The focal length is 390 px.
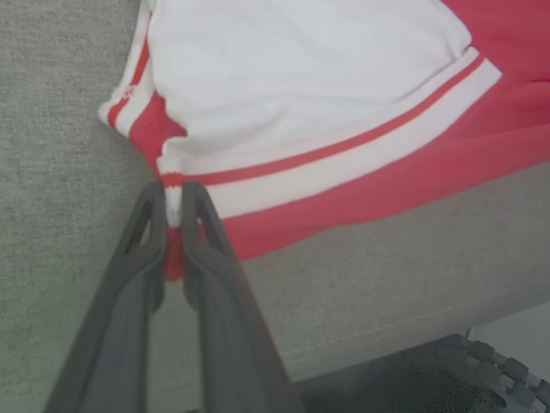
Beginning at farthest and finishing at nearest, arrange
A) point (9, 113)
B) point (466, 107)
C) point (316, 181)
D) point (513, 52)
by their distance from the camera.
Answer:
point (513, 52) > point (466, 107) > point (316, 181) > point (9, 113)

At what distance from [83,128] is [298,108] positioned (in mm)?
79

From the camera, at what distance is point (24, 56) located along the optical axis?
113 millimetres

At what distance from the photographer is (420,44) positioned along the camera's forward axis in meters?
0.179

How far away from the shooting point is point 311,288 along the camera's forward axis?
0.533ft

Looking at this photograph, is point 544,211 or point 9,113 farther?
point 544,211

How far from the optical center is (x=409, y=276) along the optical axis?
18.4cm

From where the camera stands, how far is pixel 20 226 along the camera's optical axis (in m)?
0.114

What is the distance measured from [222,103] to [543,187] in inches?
7.33

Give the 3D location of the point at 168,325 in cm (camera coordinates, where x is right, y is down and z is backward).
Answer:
(-3.8, 4.2, -13.8)

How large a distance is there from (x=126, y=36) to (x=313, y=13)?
0.246 feet

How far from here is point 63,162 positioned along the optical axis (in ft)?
0.394

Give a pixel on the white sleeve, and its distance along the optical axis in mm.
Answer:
[286, 42], 148 mm

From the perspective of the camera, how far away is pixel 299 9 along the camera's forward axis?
0.153m

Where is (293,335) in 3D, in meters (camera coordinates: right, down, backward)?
(0.006, 0.049, -0.159)

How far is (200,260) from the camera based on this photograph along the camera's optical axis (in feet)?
0.259

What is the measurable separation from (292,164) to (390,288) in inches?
2.81
